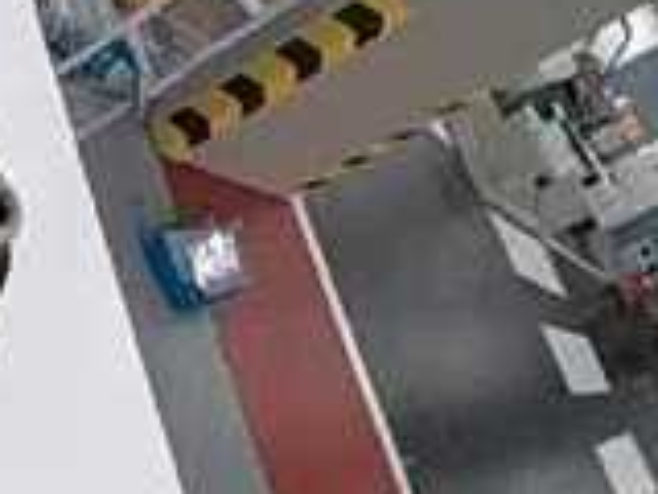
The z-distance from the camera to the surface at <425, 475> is 326 cm.
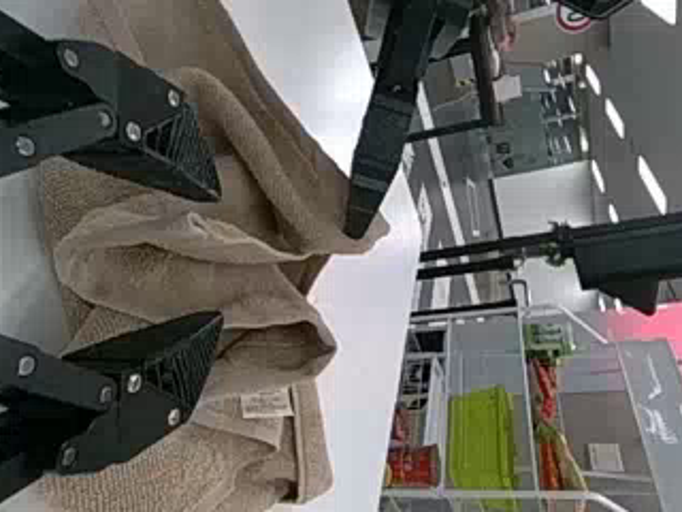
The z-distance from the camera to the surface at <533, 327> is 172 cm.
